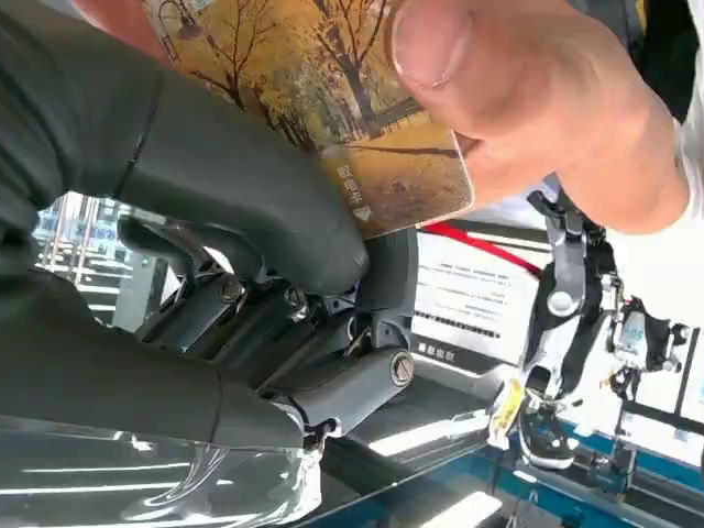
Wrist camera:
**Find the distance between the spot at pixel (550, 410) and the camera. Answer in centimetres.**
about 181.9 cm

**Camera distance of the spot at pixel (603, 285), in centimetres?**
about 169.8 cm

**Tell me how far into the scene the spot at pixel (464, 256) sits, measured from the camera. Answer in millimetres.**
about 6919 mm

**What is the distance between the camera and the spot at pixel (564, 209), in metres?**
about 1.624 m

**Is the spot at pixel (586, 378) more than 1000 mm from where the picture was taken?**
yes

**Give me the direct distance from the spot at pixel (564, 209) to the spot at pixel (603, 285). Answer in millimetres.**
about 331 mm

